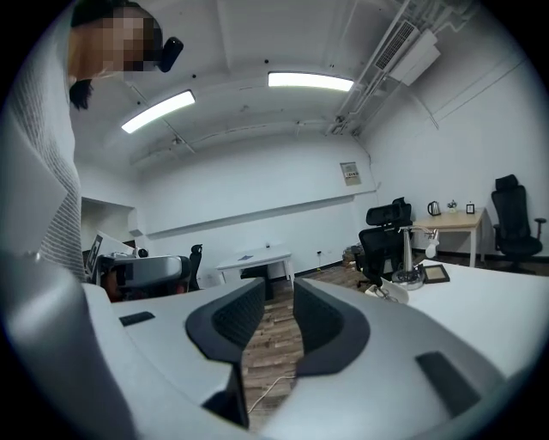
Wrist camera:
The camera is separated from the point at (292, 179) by 2.58 m.
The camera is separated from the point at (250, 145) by 2.57 m.
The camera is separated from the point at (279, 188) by 2.54 m.
